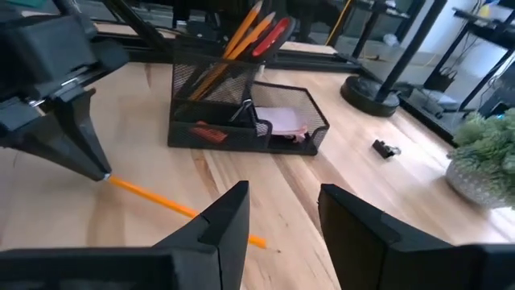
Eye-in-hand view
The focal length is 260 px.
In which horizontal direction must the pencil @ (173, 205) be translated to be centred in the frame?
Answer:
right
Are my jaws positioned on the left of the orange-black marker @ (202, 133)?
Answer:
no
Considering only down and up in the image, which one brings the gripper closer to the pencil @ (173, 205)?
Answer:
down
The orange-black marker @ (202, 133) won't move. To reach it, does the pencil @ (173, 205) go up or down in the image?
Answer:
up
